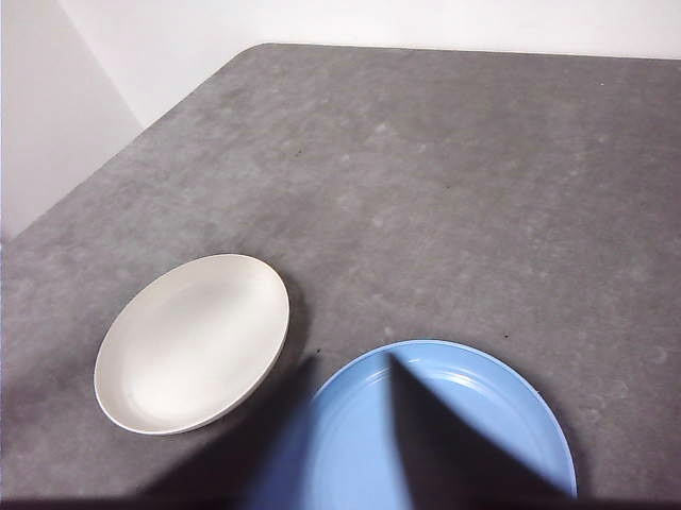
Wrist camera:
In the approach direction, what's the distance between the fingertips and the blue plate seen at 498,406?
191mm

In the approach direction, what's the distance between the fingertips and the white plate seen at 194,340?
322mm

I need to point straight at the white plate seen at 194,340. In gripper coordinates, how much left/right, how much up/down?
158mm left, 189mm down

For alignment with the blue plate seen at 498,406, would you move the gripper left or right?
right

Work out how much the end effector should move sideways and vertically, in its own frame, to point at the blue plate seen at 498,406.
112mm right, 166mm down

